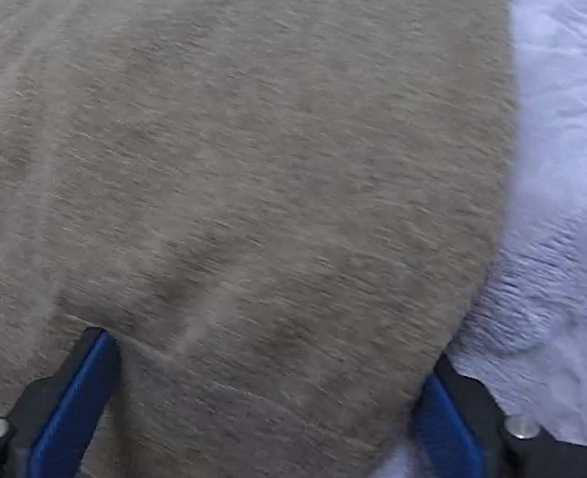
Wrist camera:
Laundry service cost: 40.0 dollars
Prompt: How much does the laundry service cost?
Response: The laundry service costs 40.0 dollars.

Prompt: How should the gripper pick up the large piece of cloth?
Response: Pinch a fold and lift gently.

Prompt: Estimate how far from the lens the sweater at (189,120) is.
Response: around 5.5 inches

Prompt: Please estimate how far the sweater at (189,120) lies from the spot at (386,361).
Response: around 3.7 inches

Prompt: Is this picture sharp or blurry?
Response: It is somewhat blurry, with soft detail and slight streaking.

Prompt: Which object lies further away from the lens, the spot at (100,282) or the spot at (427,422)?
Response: the spot at (100,282)

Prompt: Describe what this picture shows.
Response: A close-up of a grayish-brown cloth lying on a fuzzy lavender surface, with two black and blue gripper fingers at the bottom.

